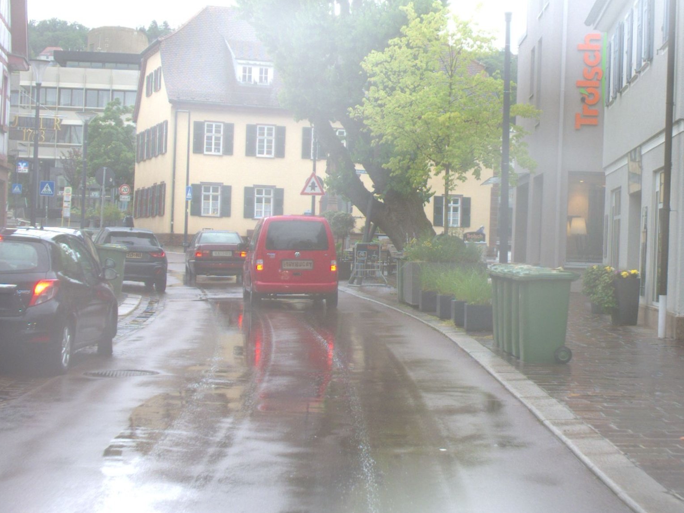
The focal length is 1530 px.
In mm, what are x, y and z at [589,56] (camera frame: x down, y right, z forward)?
(-4948, 6165, 38057)

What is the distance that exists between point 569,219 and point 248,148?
39.7 metres

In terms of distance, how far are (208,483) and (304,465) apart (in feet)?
2.89

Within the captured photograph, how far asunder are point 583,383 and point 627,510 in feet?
22.4

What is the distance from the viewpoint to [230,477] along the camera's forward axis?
9490 millimetres

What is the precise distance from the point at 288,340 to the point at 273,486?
20579 mm

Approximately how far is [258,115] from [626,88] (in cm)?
4542

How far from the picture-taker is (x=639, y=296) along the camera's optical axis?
24586mm

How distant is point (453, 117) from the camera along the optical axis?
96.7 ft

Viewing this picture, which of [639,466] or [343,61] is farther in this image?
[343,61]

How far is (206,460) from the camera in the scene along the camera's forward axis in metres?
10.3

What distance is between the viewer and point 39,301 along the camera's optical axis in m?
15.3

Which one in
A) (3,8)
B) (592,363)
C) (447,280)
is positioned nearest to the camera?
(592,363)

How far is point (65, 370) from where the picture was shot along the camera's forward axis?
1580cm

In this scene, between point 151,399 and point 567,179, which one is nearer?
point 151,399

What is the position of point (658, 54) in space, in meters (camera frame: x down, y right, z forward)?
(-3.44, 5.42, 26.12)

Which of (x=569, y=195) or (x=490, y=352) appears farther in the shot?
(x=569, y=195)

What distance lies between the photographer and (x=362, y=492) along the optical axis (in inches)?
354

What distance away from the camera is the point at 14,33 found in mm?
38845

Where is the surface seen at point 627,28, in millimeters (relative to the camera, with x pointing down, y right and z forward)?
(-4734, 5968, 31916)

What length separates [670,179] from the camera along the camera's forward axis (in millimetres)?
24693

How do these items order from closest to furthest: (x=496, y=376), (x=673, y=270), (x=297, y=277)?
(x=496, y=376), (x=673, y=270), (x=297, y=277)

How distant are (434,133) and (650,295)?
291 inches
